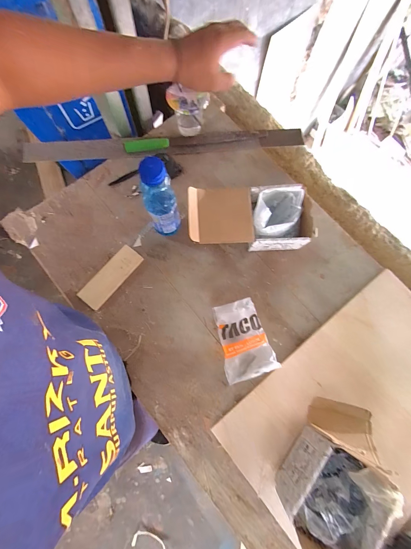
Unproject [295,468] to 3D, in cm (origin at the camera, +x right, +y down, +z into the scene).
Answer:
(15.8, 34.0, 41.8)

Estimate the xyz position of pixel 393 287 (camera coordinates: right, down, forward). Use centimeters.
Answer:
(41.7, 2.8, 52.8)

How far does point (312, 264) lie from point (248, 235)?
7.31 inches

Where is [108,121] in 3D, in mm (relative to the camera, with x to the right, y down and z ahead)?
(-247, -387, 605)

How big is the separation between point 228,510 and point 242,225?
53.7 centimetres

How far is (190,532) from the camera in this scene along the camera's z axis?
3.614ft

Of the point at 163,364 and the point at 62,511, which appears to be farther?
the point at 163,364

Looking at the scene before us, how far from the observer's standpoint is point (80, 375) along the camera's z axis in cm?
29.1

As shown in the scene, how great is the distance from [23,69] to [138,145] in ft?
1.127

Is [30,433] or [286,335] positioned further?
[286,335]

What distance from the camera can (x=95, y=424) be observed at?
0.941 feet

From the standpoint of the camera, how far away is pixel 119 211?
57.3 centimetres

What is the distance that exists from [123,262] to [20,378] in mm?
357

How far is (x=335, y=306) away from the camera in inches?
21.07

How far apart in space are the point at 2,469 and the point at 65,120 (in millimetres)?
1051

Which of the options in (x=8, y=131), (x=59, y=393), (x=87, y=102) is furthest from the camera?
(x=8, y=131)

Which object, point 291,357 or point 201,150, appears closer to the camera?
point 291,357

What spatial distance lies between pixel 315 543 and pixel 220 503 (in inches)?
6.31

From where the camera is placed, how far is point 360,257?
0.557m

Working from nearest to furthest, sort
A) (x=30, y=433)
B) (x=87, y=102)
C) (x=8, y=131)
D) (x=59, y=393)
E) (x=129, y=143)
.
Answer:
(x=30, y=433) < (x=59, y=393) < (x=129, y=143) < (x=87, y=102) < (x=8, y=131)

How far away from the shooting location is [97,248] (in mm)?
553

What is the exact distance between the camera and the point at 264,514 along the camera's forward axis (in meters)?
0.446

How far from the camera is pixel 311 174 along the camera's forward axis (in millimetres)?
886
